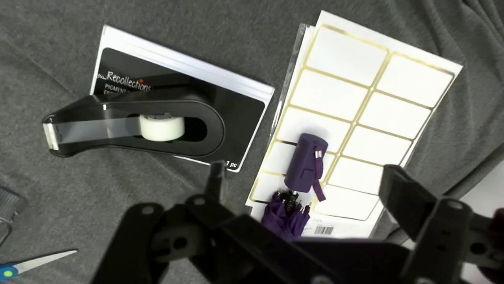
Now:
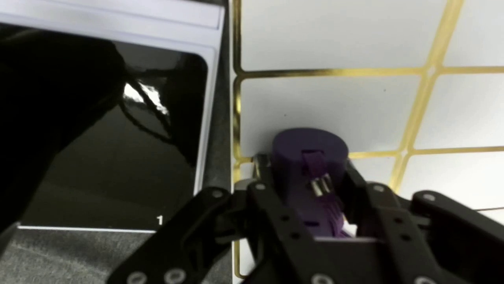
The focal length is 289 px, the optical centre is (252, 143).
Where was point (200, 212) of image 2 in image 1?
on the gripper
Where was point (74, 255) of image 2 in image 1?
[180, 178]
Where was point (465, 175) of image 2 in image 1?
[359, 170]
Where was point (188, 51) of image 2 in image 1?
[260, 99]
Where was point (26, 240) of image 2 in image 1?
[163, 166]
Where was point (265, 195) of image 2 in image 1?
on the gripper
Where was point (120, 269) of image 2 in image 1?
on the gripper
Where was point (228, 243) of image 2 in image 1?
on the gripper
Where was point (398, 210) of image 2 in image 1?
on the gripper
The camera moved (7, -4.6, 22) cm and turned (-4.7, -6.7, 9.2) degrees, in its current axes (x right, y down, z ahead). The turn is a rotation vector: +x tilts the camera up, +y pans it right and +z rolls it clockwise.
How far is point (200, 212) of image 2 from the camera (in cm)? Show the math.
Match in image 1: it moves with the camera, so can't triangulate
Estimated depth ≈ 10.6 cm
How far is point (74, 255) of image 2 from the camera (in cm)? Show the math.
Match in image 1: (180, 178)
Lens distortion: small
Without the rotation = (180, 178) rotated by (4.7, 6.7, -9.2) degrees = (220, 162)
Disparity in x = 220 − 74 = 146 px
Pixels from centre = 220 − 252 = -32 px
Depth = (focal length × move right − pixels from centre × move ahead) ÷ disparity = (289 × 7 − (-32) × 22) ÷ 146 = (2023 − (-704)) ÷ 146 = 2727 ÷ 146 = 18.7 cm
